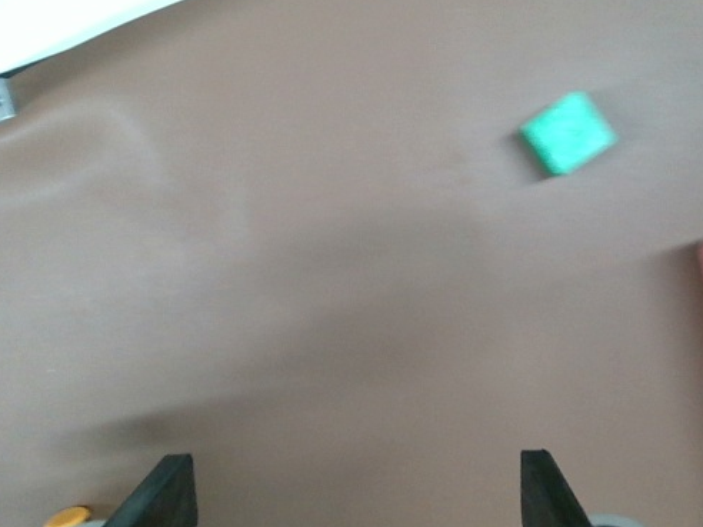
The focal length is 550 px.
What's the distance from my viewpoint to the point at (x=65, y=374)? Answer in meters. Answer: 0.604 m
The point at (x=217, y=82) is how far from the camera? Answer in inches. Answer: 20.9 in
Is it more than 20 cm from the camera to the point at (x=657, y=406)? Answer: Yes
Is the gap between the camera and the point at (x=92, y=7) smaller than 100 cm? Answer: Yes
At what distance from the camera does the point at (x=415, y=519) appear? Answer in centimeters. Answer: 54.1 cm
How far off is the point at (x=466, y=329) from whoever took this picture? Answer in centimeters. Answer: 50.8 cm
